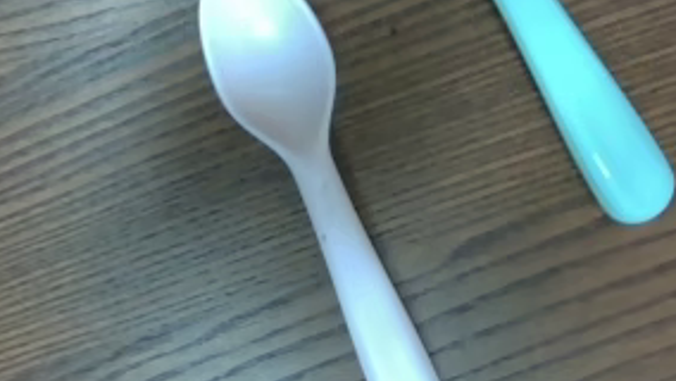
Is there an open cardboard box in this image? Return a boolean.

false

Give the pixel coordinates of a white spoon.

(322, 215)

